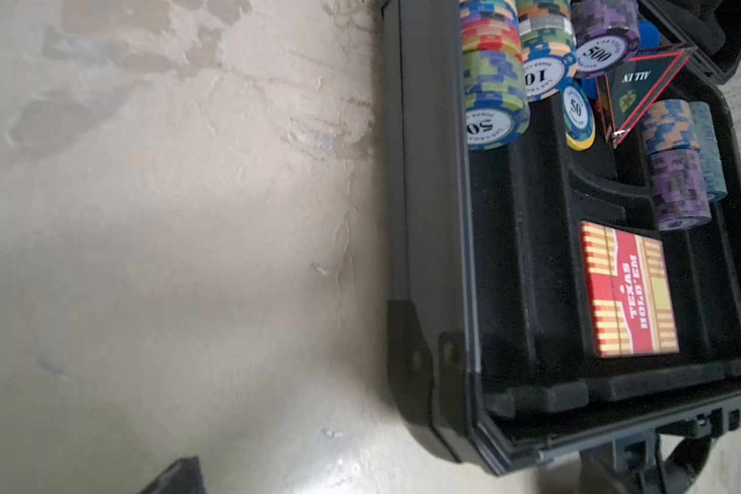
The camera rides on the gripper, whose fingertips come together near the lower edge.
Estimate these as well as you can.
The forward offset of the card box at <631, 291> from the gripper's fingertips along the gripper's axis is 127mm.
The side offset from the fingertips to the card box at <631, 291> works out to 136mm right.
